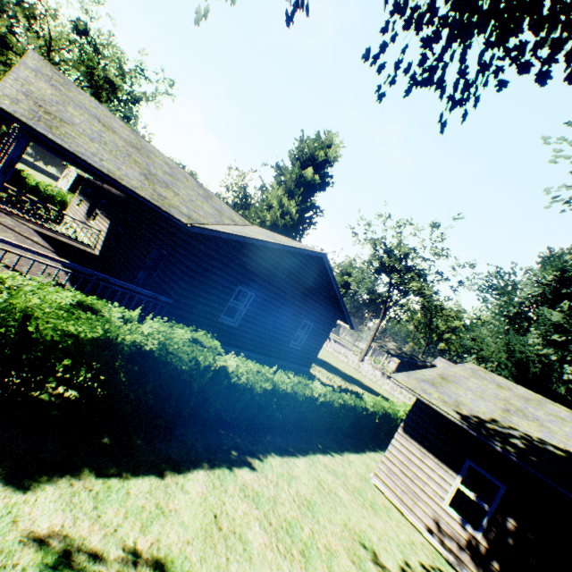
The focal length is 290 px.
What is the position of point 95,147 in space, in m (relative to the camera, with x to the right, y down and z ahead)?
(-4.76, -3.44, 7.13)

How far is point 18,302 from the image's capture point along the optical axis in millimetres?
4289

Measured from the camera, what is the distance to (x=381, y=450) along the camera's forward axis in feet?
45.9

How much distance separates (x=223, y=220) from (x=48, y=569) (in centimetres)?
1070

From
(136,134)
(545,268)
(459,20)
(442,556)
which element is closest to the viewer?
(459,20)

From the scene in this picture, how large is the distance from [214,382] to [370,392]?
25451mm

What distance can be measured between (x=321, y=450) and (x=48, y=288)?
31.4 ft

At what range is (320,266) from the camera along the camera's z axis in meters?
14.2

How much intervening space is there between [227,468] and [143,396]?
103 inches

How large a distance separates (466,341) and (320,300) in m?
42.8

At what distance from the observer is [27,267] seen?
845 cm

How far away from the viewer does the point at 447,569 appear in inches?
301

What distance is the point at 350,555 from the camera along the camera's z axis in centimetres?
620

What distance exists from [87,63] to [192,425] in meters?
42.2

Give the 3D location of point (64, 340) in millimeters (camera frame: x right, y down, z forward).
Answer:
(-3665, 911, 4738)

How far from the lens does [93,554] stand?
146 inches

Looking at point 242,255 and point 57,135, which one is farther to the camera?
point 242,255

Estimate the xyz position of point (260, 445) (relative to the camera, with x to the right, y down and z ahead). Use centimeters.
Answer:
(-74, 466, 836)

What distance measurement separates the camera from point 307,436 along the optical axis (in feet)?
35.2

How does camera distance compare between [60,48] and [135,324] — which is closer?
[135,324]

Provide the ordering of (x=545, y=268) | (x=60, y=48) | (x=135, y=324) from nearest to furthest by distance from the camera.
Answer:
(x=135, y=324) → (x=545, y=268) → (x=60, y=48)

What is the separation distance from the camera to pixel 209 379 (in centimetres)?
769
